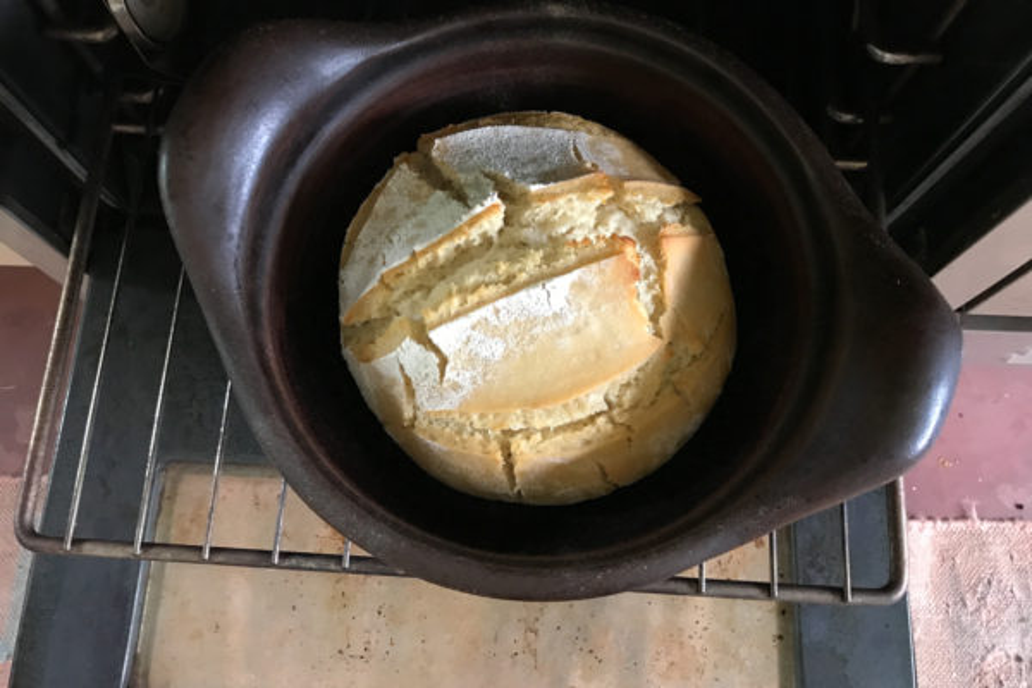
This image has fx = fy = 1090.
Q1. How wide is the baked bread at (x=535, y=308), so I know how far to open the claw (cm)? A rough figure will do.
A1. 18

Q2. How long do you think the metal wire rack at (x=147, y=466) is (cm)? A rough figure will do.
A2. 50

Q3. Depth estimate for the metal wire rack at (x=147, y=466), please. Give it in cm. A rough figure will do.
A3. 62

